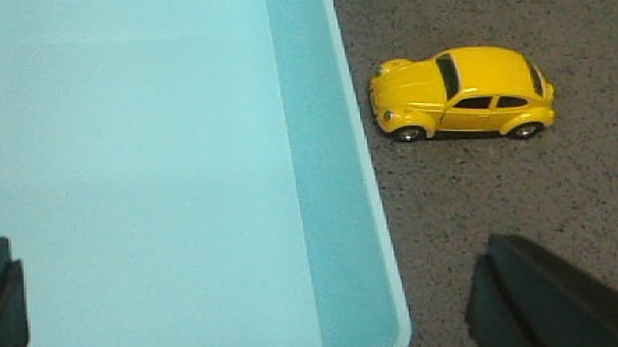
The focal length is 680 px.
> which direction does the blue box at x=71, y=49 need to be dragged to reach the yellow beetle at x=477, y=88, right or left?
Right.
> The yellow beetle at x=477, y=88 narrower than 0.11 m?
Yes.
